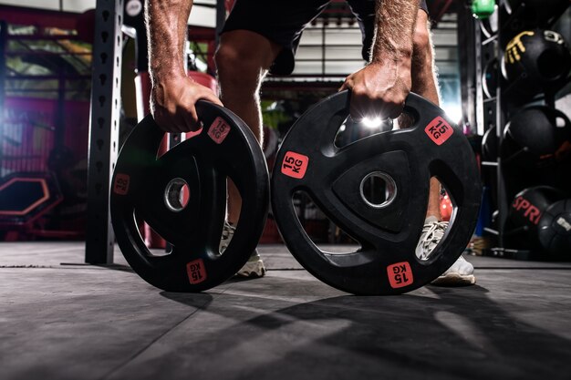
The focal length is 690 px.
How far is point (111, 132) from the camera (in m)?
1.986
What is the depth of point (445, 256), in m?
1.268
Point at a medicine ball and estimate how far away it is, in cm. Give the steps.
Location: (530, 214)
Edges: (513, 247), (545, 186)
Size in the image = √((545 − 513)² + (247 − 186)²) = 69 px
Actual size ≈ 27.4 cm
Distance = focal length × actual size ÷ size in the image = 690 × 27.4 ÷ 69 = 274.0 cm
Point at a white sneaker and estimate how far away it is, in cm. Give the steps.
Location: (429, 245)
Edges: (424, 220), (463, 285)
Size in the image = √((463 − 424)² + (285 − 220)²) = 76 px
Actual size ≈ 16.1 cm
Distance = focal length × actual size ÷ size in the image = 690 × 16.1 ÷ 76 = 146.2 cm
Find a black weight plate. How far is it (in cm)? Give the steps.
Location: (362, 219)
Edges: (271, 182), (477, 210)
Size in the image = √((477 − 271)² + (210 − 182)²) = 208 px
Actual size ≈ 38.2 cm
Distance = focal length × actual size ÷ size in the image = 690 × 38.2 ÷ 208 = 126.7 cm
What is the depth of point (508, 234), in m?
2.904
